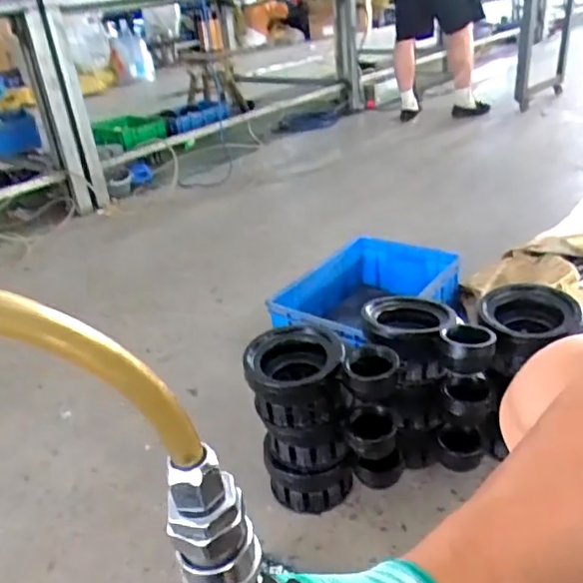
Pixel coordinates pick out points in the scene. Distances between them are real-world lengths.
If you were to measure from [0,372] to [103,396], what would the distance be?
27.7 cm

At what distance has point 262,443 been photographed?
96.0cm

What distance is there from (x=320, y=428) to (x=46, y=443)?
596 mm

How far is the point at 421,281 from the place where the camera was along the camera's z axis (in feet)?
4.367

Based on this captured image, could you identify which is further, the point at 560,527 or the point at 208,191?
the point at 208,191

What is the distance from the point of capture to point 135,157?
2303 mm

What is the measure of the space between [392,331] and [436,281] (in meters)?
0.376

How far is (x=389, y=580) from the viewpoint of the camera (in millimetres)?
264

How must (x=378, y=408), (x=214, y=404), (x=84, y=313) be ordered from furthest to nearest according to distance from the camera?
(x=84, y=313) > (x=214, y=404) > (x=378, y=408)

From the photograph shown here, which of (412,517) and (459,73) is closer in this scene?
(412,517)

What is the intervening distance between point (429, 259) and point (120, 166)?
140.5cm

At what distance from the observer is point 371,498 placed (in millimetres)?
896

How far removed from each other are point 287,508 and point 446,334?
375mm

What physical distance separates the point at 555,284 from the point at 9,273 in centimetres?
155.2

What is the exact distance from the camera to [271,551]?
82.3 centimetres

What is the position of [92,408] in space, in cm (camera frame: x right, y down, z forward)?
(-40.7, 24.0, 116.4)

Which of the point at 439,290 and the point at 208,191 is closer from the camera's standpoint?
the point at 439,290

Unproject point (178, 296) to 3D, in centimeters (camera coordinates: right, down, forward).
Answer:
(-28.4, 1.4, 143.0)

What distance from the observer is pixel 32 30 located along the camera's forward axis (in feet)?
5.646

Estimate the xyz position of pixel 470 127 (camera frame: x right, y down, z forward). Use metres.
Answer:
(0.853, -0.781, 2.711)

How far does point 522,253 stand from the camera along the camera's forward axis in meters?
1.368

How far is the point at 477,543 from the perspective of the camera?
276mm

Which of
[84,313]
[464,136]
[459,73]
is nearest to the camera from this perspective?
[84,313]
